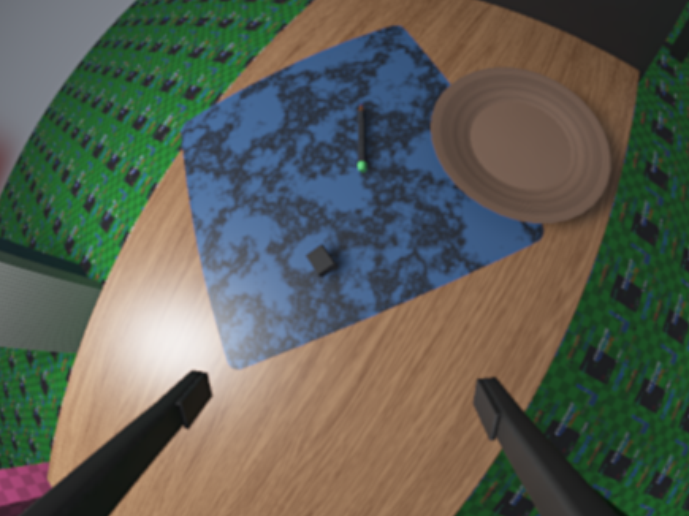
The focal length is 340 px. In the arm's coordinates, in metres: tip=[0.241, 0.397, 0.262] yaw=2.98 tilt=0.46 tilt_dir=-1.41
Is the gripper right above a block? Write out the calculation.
Block: at (322, 260)
Where the gripper would land: (400, 359)
Offset right in the picture ≈ -0.087 m
Offset up in the picture ≈ 0.109 m
Picture right, in the arm's axes = (cos(yaw), sin(yaw)) = (cos(2.98), sin(2.98)) = (-0.987, 0.161)
Picture up, in the arm's axes = (-sin(yaw), cos(yaw)) = (-0.161, -0.987)
Move = offset right * picture right + offset up * picture up = -0.087 * (-0.987, 0.161) + 0.109 * (-0.161, -0.987) = (0.068, -0.122) m
Target = tip + move = (0.241, 0.397) + (0.068, -0.122) = (0.309, 0.275) m
Distance to move = sqrt(0.068^2 + (-0.122)^2) = 0.140 m
Lined up (within 0.02 m)? 0.140 >= 0.02, so no
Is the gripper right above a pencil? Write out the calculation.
Pencil: at (361, 140)
Where the gripper would land: (400, 359)
Offset right in the picture ≈ -0.046 m
Offset up in the picture ≈ 0.271 m
Picture right, in the arm's axes = (cos(yaw), sin(yaw)) = (cos(2.98), sin(2.98)) = (-0.987, 0.161)
Picture up, in the arm's axes = (-sin(yaw), cos(yaw)) = (-0.161, -0.987)
Move = offset right * picture right + offset up * picture up = -0.046 * (-0.987, 0.161) + 0.271 * (-0.161, -0.987) = (0.002, -0.275) m
Target = tip + move = (0.241, 0.397) + (0.002, -0.275) = (0.243, 0.122) m
Distance to move = sqrt(0.002^2 + (-0.275)^2) = 0.275 m
Lined up (within 0.02 m)? 0.275 >= 0.02, so no
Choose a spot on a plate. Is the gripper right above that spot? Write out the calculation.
Plate: at (521, 144)
Where the gripper would land: (400, 359)
Offset right in the picture ≈ 0.161 m
Offset up in the picture ≈ 0.261 m
Picture right, in the arm's axes = (cos(yaw), sin(yaw)) = (cos(2.98), sin(2.98)) = (-0.987, 0.161)
Picture up, in the arm's axes = (-sin(yaw), cos(yaw)) = (-0.161, -0.987)
Move = offset right * picture right + offset up * picture up = 0.161 * (-0.987, 0.161) + 0.261 * (-0.161, -0.987) = (-0.201, -0.232) m
Target = tip + move = (0.241, 0.397) + (-0.201, -0.232) = (0.040, 0.165) m
Distance to move = sqrt((-0.201)^2 + (-0.232)^2) = 0.307 m
Lined up (within 0.02 m)? 0.307 >= 0.02, so no
